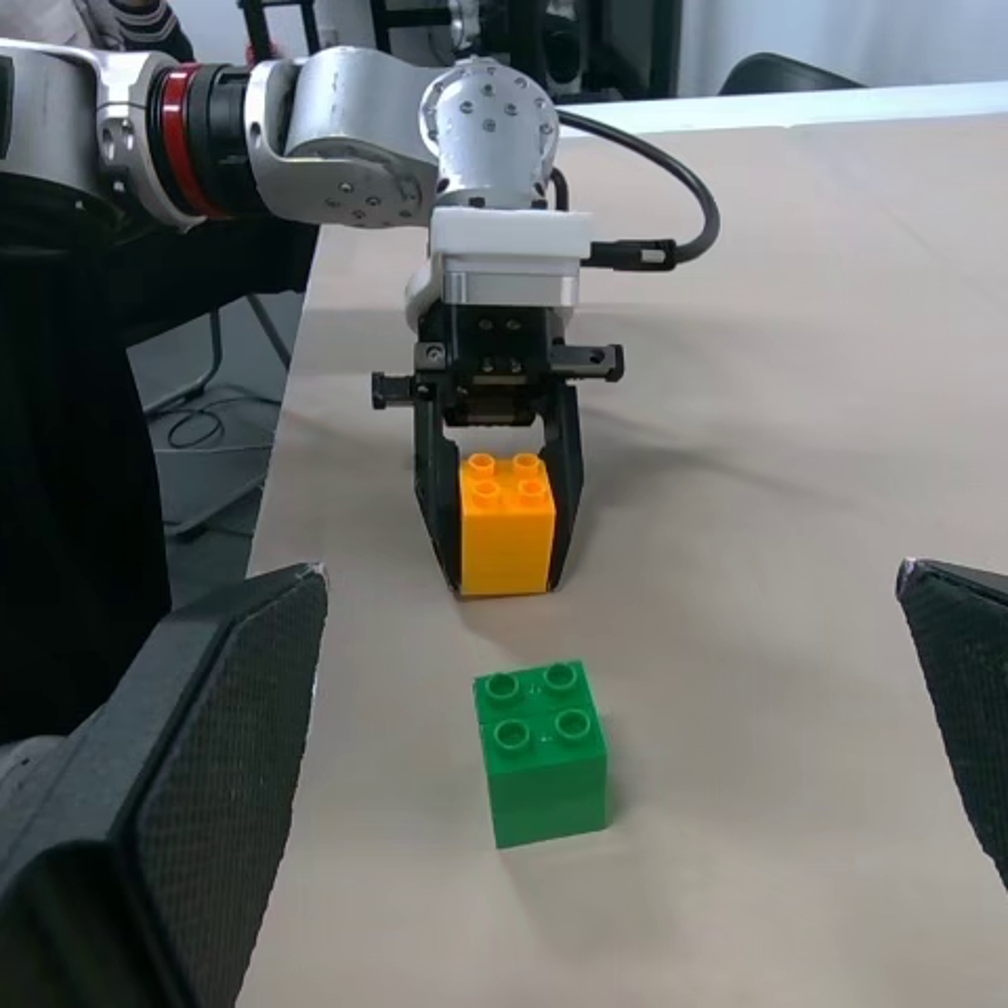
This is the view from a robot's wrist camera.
Q: What's the actual width across the green cube?
A: 2.9 cm, roughly.
Q: Sanity check: how long is the green cube really?
A: around 4.3 cm
